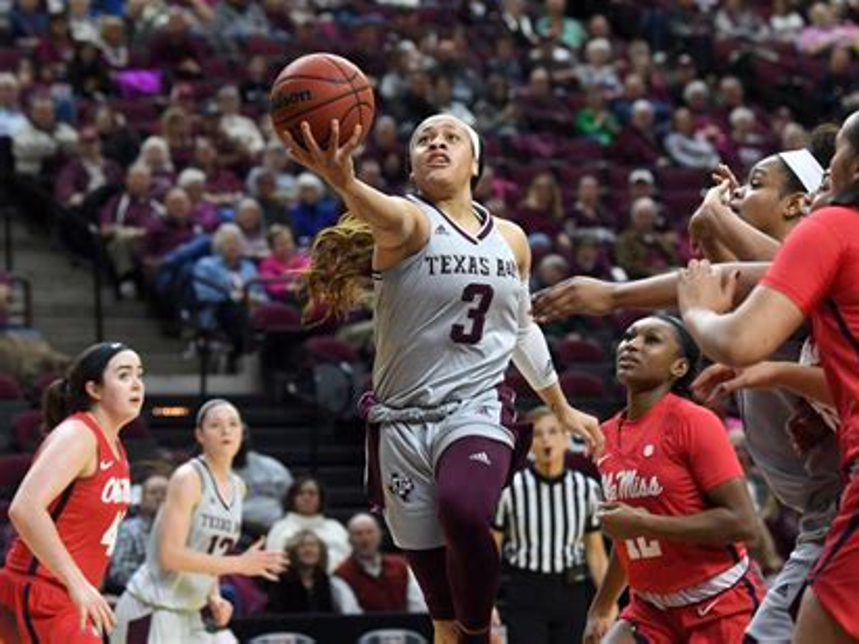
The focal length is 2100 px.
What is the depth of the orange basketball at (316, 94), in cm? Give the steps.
Opposite edges: (269, 100), (375, 100)
Real span ≈ 31.0 cm
Span in the image = 375 − 269 = 106 px
Distance from the camera = focal length × real span / span in the image = 2100 × 31.0 / 106 = 614.2 cm
